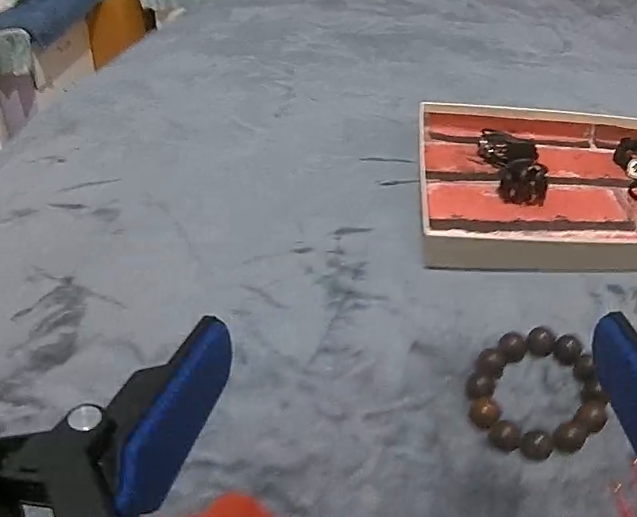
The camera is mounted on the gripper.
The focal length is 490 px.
<question>From this vantage point, how far off is the surface at (600, 295)?
a: 33.0 centimeters
b: 56.3 centimeters</question>
<answer>a</answer>
<question>does the surface at (50, 94) exceed 330 centimeters in distance from the camera
a: Yes
b: No</question>
<answer>b</answer>
<question>what's the real distance the surface at (83, 175) to the surface at (195, 219)
a: 16.7 centimeters
b: 25.1 centimeters</question>
<answer>a</answer>
